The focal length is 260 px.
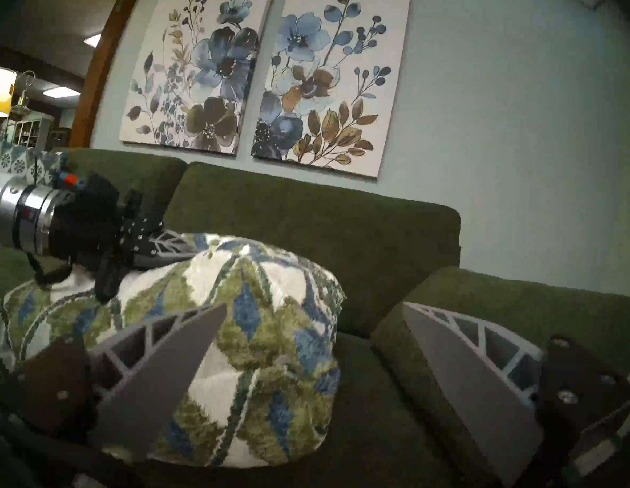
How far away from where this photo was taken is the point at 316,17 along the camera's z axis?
1090 mm

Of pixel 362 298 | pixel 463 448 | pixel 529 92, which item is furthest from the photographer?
pixel 529 92

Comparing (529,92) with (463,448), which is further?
(529,92)

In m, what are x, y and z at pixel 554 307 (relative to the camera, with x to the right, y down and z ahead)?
(0.298, 0.081, 0.275)

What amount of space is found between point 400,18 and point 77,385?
1.517 m

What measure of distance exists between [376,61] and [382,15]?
0.252 meters

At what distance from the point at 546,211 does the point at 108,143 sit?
242.0cm

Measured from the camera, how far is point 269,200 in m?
0.843

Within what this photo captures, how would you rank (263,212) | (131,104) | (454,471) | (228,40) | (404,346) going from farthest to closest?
(131,104) > (228,40) > (263,212) > (404,346) > (454,471)

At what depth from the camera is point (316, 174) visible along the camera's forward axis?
119.5cm

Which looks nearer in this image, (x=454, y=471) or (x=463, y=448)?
(x=463, y=448)

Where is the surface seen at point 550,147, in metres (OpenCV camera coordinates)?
(1.064, -0.429, 0.975)

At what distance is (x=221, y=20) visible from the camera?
1179 millimetres

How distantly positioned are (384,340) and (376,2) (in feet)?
4.727

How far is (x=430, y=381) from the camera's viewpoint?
0.340 m

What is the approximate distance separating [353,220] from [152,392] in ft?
2.465

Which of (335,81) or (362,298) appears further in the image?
(335,81)

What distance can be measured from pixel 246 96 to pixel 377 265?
106.6cm

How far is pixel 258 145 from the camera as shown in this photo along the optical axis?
1214mm

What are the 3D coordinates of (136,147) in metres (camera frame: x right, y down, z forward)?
(-1.046, -0.559, 1.374)

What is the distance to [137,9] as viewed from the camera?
4.313 ft

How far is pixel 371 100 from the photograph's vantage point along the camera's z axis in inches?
42.98

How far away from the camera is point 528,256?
1.043m
